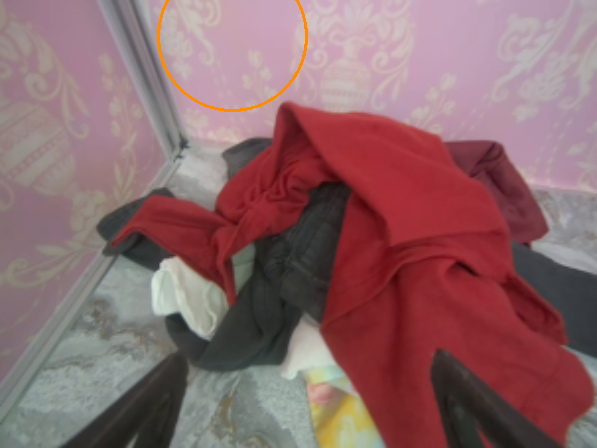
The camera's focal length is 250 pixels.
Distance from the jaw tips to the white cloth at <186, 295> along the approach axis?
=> 0.119 m
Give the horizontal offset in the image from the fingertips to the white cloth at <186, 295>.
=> Left: 0.112 m
